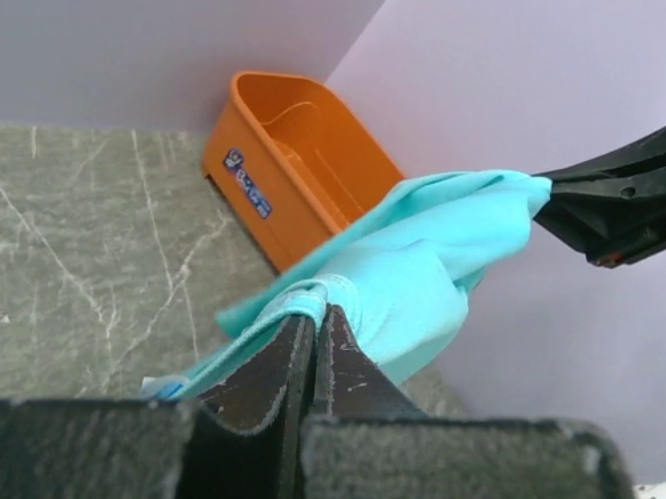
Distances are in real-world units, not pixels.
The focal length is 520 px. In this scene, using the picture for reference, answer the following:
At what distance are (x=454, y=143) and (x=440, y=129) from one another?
0.037 m

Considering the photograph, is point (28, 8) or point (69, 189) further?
point (69, 189)

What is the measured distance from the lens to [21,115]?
2.334 ft

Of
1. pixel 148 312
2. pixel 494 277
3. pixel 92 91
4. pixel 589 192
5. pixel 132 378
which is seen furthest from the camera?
pixel 494 277

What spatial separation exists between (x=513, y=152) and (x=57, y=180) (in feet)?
2.194

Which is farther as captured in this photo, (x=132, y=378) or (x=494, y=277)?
(x=494, y=277)

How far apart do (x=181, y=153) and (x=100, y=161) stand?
0.149 meters

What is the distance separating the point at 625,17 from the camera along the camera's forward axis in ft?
2.306

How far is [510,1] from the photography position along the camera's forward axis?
31.30 inches

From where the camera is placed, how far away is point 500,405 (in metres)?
0.893

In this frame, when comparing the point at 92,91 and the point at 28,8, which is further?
the point at 92,91

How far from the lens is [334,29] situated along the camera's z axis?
92.4cm

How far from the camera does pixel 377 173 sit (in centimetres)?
95.5

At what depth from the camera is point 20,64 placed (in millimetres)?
651

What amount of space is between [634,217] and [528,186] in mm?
75

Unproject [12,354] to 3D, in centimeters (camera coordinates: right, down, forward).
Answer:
(-32.6, 10.7, 53.2)

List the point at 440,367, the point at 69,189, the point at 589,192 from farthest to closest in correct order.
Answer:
the point at 440,367 → the point at 69,189 → the point at 589,192

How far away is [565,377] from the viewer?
817mm

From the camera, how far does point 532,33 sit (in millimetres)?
782

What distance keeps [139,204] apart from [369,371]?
28.62 inches

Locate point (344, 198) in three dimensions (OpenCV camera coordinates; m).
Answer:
(0.022, -0.097, 1.003)

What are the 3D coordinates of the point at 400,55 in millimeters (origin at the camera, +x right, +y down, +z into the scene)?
(120, -346, 925)

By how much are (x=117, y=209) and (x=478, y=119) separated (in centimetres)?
57.4
